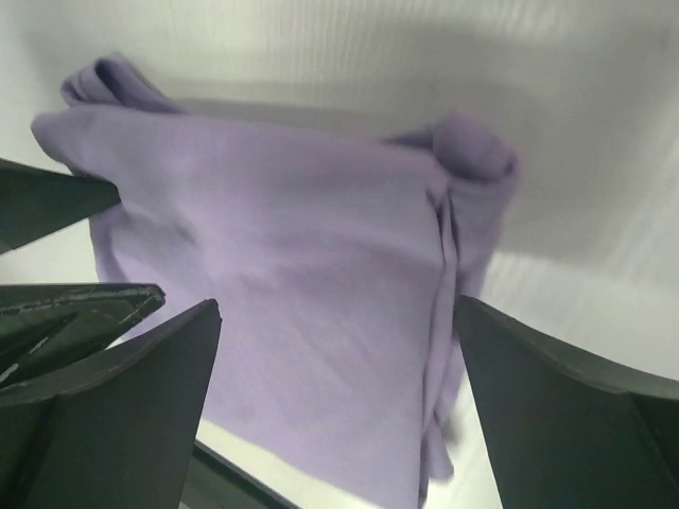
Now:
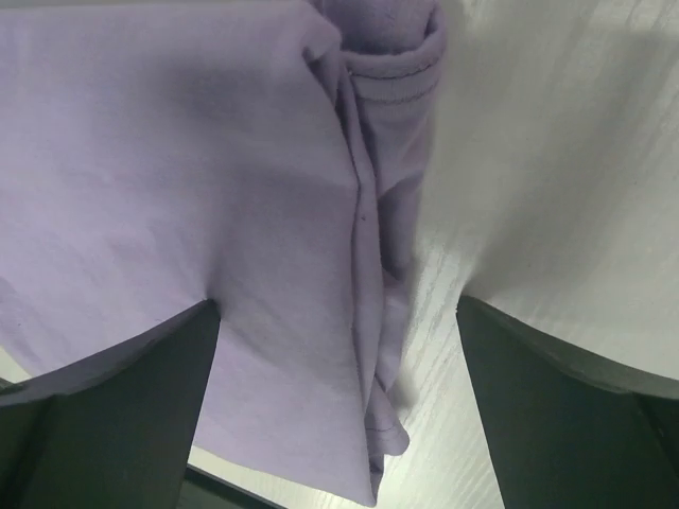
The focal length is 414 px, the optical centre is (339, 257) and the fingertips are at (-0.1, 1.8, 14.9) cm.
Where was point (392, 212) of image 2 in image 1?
[464, 281]
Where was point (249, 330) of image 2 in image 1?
[339, 359]
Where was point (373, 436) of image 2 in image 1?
[425, 463]
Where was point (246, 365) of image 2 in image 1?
[330, 387]
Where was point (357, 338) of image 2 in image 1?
[425, 376]
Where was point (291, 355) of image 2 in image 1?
[370, 382]
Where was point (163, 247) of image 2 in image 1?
[284, 287]
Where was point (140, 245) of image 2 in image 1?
[266, 283]
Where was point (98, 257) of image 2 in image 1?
[228, 286]
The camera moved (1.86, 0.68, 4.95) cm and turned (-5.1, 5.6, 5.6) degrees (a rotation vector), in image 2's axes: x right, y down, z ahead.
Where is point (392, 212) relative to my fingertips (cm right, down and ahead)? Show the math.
Match in image 1: (464, 281)
Lens distortion: small
Without the rotation = (464, 281) rotated by (5.1, -5.6, -5.6) degrees = (421, 234)
Disparity in x = 421 - 392 = 29 px
Pixels from centre = 421 - 339 = 82 px
Depth = (focal length * move right - pixels from centre * move ahead) / disparity = (414 * 1.86 - 82 * 4.95) / 29 = (770.04 - 405.9) / 29 = 364.14 / 29 = 12.6 cm
Right of the camera = (x - centre x) * depth / focal length = (392 - 339) * 12.6 / 414 = 1.6 cm
Down from the camera = (y - centre y) * depth / focal length = (212 - 257) * 12.6 / 414 = -1.4 cm
Offset = (right, down, depth) - fingertips = (1.6, -1.4, 12.6) - (-0.1, 1.8, 14.9) = (1.7, -3.2, -2.3) cm
If I closed now, would that point be between the fingertips? no
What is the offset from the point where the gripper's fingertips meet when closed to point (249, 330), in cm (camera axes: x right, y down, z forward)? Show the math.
Match in image 1: (339, 359)
Lens distortion: small
Without the rotation = (339, 359) rotated by (5.1, -5.6, -5.6) degrees = (307, 322)
Disparity in x = 307 - 249 = 58 px
Pixels from centre = 307 - 339 = -32 px
Depth = (focal length * move right - pixels from centre * move ahead) / disparity = (414 * 1.86 - (-32) * 4.95) / 58 = (770.04 - (-158.4)) / 58 = 928.44 / 58 = 16.0 cm
Right of the camera = (x - centre x) * depth / focal length = (249 - 339) * 16.0 / 414 = -3.5 cm
Down from the camera = (y - centre y) * depth / focal length = (330 - 257) * 16.0 / 414 = 2.8 cm
Offset = (right, down, depth) - fingertips = (-3.5, 2.8, 16.0) - (-0.1, 1.8, 14.9) = (-3.4, 1.0, 1.1) cm
If I closed now, would that point be between the fingertips? maybe
